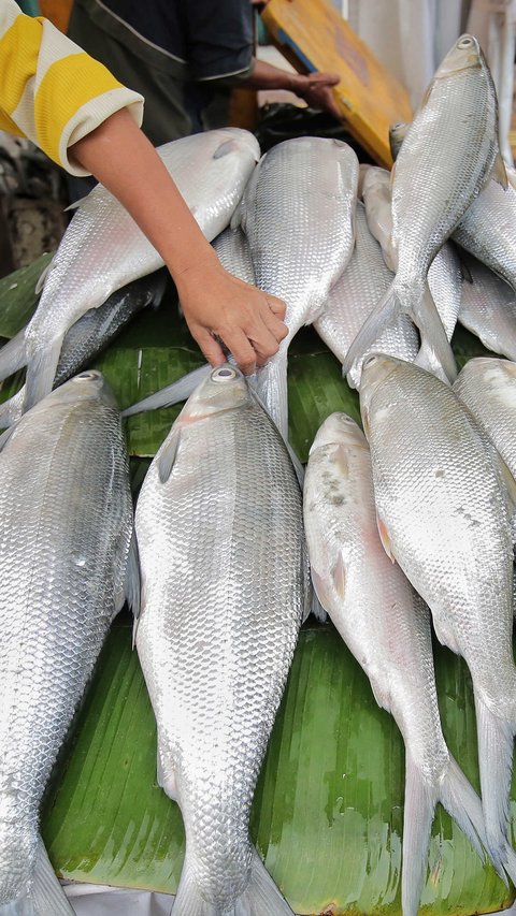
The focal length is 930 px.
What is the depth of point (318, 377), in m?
1.110
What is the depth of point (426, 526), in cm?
82.7
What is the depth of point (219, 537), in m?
0.845
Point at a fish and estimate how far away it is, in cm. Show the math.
Position in the image: (221, 629)
Opposite edges: (217, 913), (226, 363)
Span in the image = √((226 − 217)² + (913 − 363)²) = 550 px
Actual span ≈ 48.0 cm
Distance from the camera = focal length × actual span ÷ span in the image = 930 × 48.0 ÷ 550 = 81.2 cm
